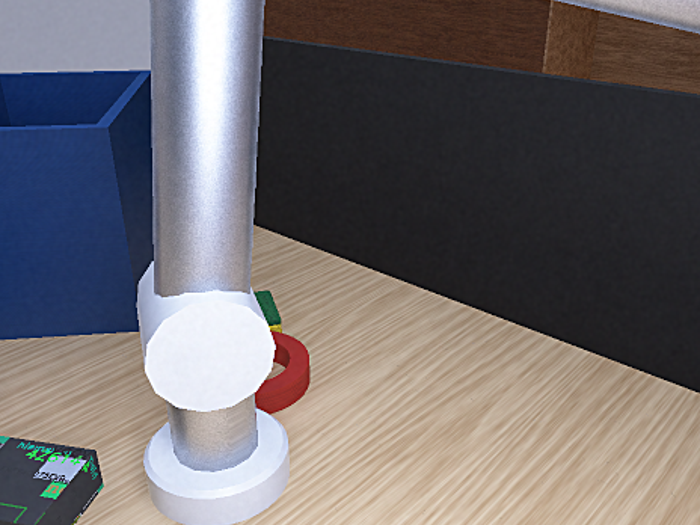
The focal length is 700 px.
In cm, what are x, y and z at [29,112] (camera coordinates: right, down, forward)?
(-41.6, -19.4, 91.7)

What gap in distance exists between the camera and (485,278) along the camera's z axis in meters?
1.00

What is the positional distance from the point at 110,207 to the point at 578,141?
0.54 metres

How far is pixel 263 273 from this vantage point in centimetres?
87.4

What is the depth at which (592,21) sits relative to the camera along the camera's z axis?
1616 millimetres

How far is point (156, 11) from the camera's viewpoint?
0.39m

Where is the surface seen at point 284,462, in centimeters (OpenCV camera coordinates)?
(-4.9, 15.0, 51.7)

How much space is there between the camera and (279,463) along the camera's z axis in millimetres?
510

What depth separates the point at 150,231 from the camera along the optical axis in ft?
2.73

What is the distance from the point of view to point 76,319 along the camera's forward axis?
28.84 inches

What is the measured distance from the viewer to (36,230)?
688mm

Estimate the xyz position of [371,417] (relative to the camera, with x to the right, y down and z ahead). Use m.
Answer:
(0.019, 0.137, 0.610)

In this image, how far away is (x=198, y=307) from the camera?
0.43 metres
